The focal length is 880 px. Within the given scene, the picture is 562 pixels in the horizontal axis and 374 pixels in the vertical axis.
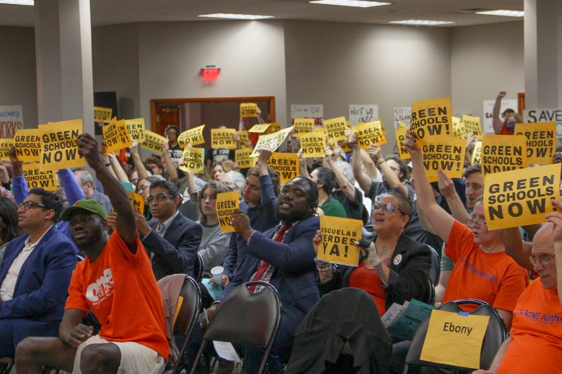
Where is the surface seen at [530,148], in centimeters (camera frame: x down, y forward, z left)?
(-28, 636, -180)

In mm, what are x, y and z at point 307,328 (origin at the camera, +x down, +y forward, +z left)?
(738, 4558, -138)

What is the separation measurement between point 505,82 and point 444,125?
12.6 m

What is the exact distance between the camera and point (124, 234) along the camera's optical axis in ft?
15.3

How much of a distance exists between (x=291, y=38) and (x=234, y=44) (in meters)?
1.07

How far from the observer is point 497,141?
600cm

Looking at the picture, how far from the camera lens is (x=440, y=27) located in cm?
1833

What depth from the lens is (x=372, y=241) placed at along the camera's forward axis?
16.6 ft

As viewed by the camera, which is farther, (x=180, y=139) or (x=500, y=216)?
(x=180, y=139)

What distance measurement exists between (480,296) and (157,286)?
1.76 meters

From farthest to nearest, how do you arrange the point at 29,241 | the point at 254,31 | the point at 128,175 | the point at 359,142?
the point at 254,31, the point at 128,175, the point at 359,142, the point at 29,241

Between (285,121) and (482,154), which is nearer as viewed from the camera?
(482,154)

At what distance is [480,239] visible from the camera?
14.9 ft

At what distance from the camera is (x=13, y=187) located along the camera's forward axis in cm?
709

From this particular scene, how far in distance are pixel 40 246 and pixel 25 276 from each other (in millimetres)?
210

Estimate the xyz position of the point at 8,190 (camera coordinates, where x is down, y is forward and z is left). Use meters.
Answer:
(0.04, 9.16, 2.85)

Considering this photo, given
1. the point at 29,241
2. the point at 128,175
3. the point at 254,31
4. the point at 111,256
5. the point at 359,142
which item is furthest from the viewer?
the point at 254,31

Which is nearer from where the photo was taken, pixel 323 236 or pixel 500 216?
pixel 500 216

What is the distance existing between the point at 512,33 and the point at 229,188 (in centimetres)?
1178

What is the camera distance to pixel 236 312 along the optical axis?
195 inches

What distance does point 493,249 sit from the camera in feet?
15.0

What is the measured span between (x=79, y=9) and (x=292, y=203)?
694 centimetres

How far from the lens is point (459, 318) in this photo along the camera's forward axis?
13.4 feet
